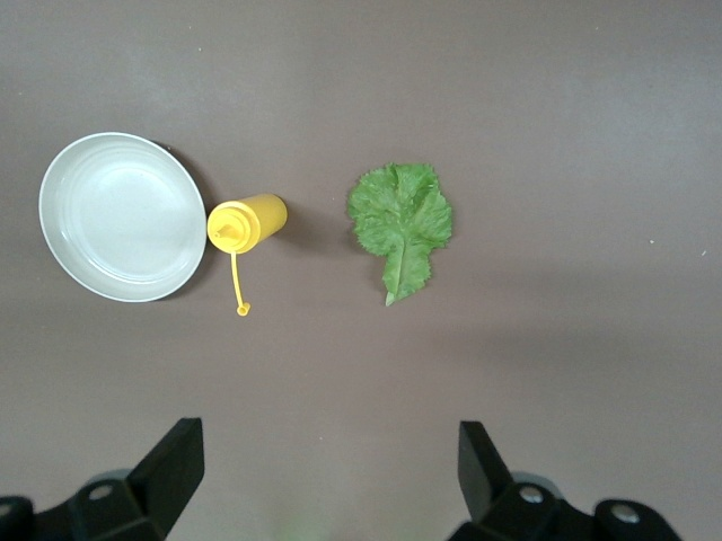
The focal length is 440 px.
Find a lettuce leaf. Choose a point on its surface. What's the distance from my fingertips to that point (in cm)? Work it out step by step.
Where the fingertips would meet: at (335, 431), depth ≈ 16.4 cm
Lettuce leaf: at (401, 220), depth ≈ 50.5 cm
Forward = object depth − fingertip depth = 50.5 − 16.4 = 34.1 cm
Right of the fingertips ≈ 5.4 cm
Down from the fingertips ≈ -12.0 cm
Straight-line distance = √(forward² + right² + down²) = √(34.1² + 5.4² + (-12.0)²) = 36.6 cm
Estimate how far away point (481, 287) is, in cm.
53.7
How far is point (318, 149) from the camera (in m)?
0.505
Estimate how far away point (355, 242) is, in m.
0.530
